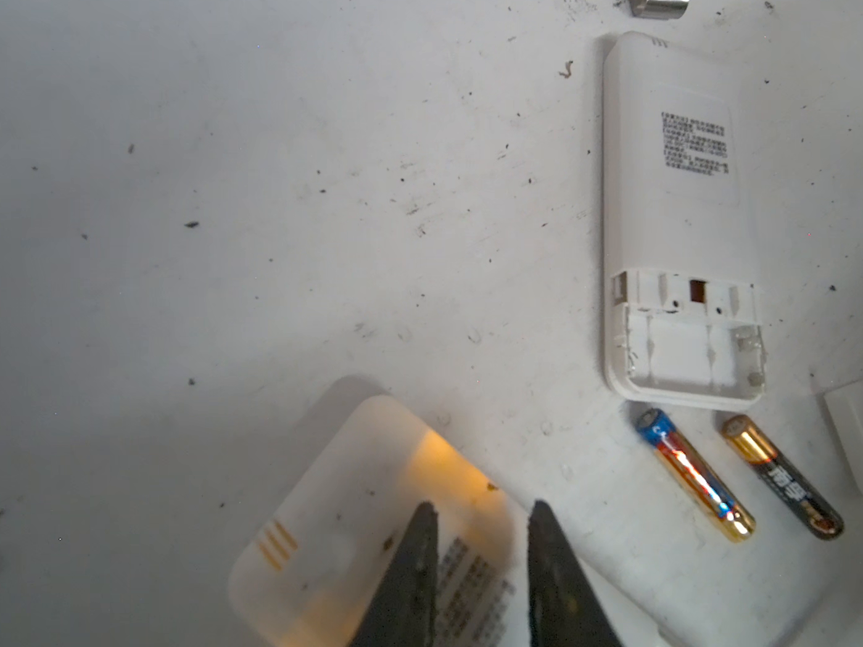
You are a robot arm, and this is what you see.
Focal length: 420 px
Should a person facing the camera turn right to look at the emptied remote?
no
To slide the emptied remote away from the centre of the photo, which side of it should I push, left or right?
left
